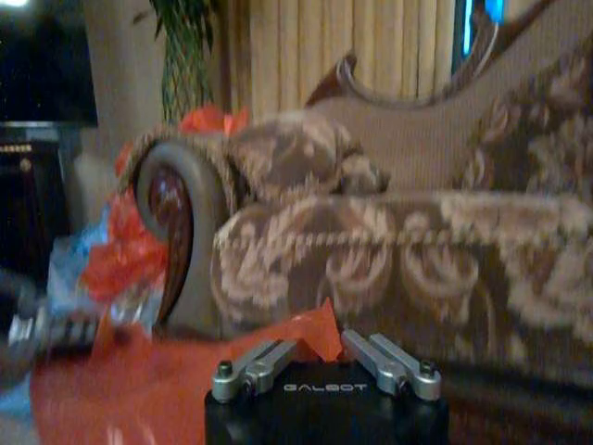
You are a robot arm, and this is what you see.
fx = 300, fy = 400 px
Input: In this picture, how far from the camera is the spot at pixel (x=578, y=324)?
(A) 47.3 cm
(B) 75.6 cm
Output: (A) 47.3 cm
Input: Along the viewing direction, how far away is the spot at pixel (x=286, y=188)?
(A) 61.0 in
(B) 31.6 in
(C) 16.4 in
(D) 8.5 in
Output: (B) 31.6 in
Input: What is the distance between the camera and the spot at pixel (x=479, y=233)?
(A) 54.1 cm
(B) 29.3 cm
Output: (A) 54.1 cm
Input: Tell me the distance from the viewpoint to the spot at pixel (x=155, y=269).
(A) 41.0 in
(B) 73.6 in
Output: (A) 41.0 in
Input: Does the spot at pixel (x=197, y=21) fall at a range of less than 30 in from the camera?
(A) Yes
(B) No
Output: (B) No
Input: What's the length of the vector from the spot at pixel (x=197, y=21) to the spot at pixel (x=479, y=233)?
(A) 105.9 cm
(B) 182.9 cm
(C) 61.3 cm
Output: (B) 182.9 cm
